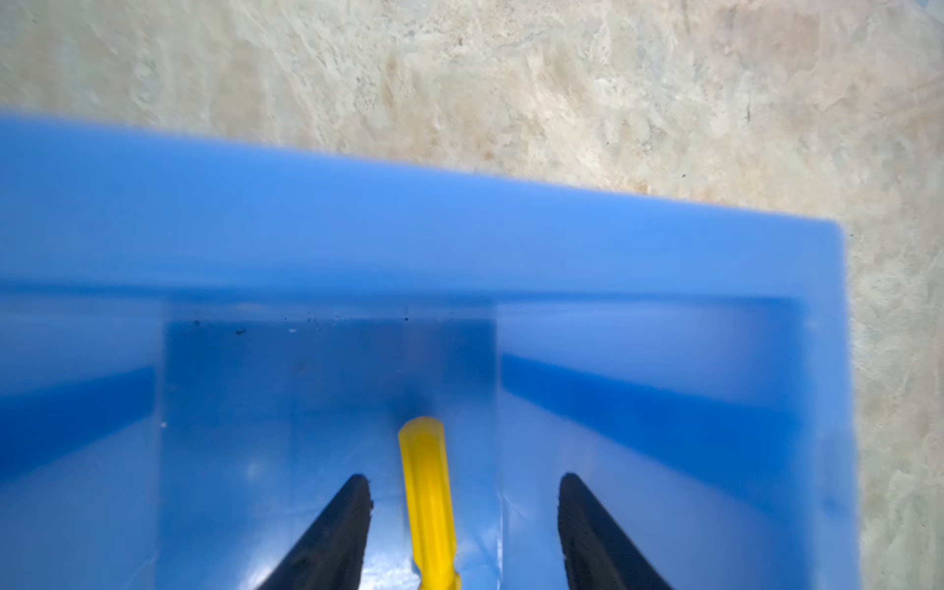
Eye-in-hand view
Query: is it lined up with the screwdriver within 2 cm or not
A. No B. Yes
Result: A
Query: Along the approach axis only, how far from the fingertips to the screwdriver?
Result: 1.6 cm
